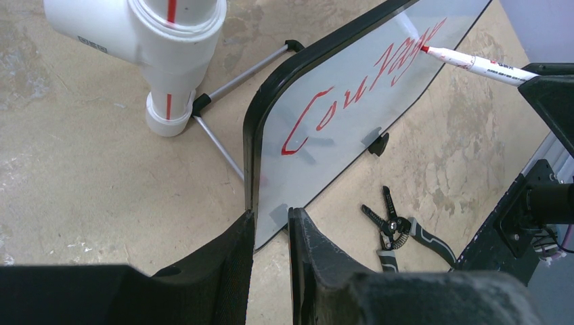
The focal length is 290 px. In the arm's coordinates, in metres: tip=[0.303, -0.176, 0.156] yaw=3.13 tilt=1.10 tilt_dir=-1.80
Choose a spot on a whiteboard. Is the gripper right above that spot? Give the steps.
Whiteboard: at (338, 93)
Spot straight below the gripper: (223, 219)
Offset right in the picture ~ 0.013 m
Offset up in the picture ~ 0.050 m
Picture right, in the arm's axes = (cos(yaw), sin(yaw)) = (cos(3.13), sin(3.13)) = (-1.000, 0.012)
Picture up, in the arm's axes = (-sin(yaw), cos(yaw)) = (-0.012, -1.000)
Move = offset right * picture right + offset up * picture up = 0.013 * (-1.000, 0.012) + 0.050 * (-0.012, -1.000) = (-0.014, -0.050) m
Goal = tip + move = (0.303, -0.176) + (-0.014, -0.050) = (0.289, -0.226) m
Length of the move = sqrt((-0.014)**2 + (-0.050)**2) = 0.052 m
Lined up (within 0.02 m)? 0.052 >= 0.02, so no
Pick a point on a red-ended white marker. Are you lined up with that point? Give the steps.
Red-ended white marker: at (509, 74)
Spot straight below the gripper: (223, 219)
Offset right in the picture ~ 0.138 m
Offset up in the picture ~ 0.087 m
Picture right, in the arm's axes = (cos(yaw), sin(yaw)) = (cos(3.13), sin(3.13)) = (-1.000, 0.012)
Picture up, in the arm's axes = (-sin(yaw), cos(yaw)) = (-0.012, -1.000)
Move = offset right * picture right + offset up * picture up = 0.138 * (-1.000, 0.012) + 0.087 * (-0.012, -1.000) = (-0.139, -0.085) m
Goal = tip + move = (0.303, -0.176) + (-0.139, -0.085) = (0.164, -0.261) m
Length of the move = sqrt((-0.139)**2 + (-0.085)**2) = 0.163 m
Lined up (within 0.02 m)? 0.163 >= 0.02, so no
